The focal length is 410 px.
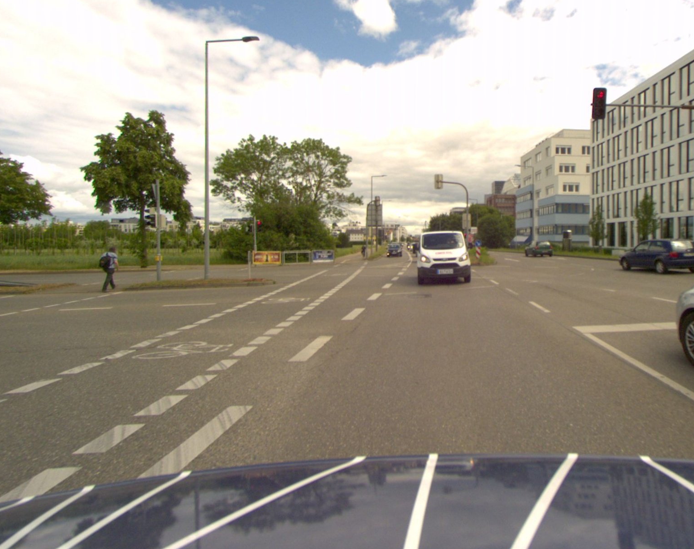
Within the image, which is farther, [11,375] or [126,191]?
[126,191]

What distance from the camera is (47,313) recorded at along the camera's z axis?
571 inches

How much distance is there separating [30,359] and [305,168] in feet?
118

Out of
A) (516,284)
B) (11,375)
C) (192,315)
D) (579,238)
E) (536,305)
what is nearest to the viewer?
(11,375)

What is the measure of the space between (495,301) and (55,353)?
9.14 m

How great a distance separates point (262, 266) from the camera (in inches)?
1299

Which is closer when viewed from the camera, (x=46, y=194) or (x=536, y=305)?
(x=536, y=305)

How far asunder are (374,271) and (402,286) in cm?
822

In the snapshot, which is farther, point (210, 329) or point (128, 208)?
point (128, 208)

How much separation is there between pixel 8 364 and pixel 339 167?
43129 millimetres

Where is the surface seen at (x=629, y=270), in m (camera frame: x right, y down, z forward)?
(12.98, -0.09, 16.75)

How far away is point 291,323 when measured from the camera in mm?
9530

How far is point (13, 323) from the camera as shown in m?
12.8

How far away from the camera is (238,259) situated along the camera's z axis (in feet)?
123

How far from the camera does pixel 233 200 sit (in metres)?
50.1

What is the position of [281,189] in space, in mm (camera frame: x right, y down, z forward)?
(-6493, -9253, 46540)

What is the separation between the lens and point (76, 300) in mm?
17455

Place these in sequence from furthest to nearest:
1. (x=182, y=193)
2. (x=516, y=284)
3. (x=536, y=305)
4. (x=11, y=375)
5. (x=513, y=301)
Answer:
(x=182, y=193) > (x=516, y=284) > (x=513, y=301) > (x=536, y=305) > (x=11, y=375)

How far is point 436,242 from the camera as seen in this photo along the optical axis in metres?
17.2

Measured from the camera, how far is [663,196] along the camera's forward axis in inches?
1394

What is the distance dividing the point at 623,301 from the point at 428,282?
809 centimetres

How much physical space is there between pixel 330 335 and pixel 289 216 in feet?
103

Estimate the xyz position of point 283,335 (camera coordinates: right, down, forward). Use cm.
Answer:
(-108, 114, 832)
